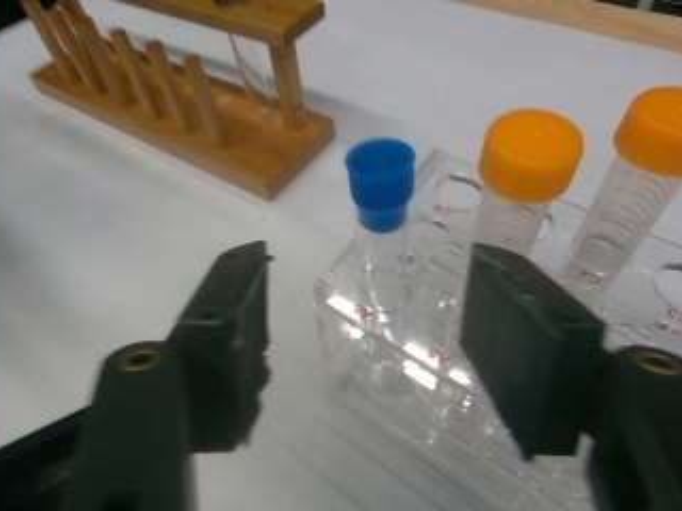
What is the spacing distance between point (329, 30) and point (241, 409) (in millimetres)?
374

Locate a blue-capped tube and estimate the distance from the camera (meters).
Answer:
(380,186), 0.104 meters

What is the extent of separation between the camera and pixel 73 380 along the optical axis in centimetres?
20.3

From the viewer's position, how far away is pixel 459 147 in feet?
0.932

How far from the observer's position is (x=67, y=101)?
332 millimetres

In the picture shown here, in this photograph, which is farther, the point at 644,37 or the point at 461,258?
the point at 644,37

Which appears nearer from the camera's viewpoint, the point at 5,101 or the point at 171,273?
the point at 171,273

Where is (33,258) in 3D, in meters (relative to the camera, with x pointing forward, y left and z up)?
(0.248, 0.171, -0.002)

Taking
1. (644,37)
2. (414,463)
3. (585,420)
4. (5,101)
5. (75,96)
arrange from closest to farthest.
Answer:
1. (585,420)
2. (414,463)
3. (75,96)
4. (5,101)
5. (644,37)

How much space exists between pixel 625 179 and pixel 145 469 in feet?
0.399

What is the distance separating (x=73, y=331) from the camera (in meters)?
0.218

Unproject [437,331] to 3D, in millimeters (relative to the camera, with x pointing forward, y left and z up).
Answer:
(133, -27, -22)

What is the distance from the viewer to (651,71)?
0.321m

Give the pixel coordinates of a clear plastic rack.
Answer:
[403, 373]

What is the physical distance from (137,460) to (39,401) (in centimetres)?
18.9

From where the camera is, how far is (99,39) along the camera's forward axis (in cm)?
27.2

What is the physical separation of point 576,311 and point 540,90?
28.6 cm

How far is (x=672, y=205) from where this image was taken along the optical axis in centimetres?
24.7

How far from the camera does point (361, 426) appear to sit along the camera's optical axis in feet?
0.606
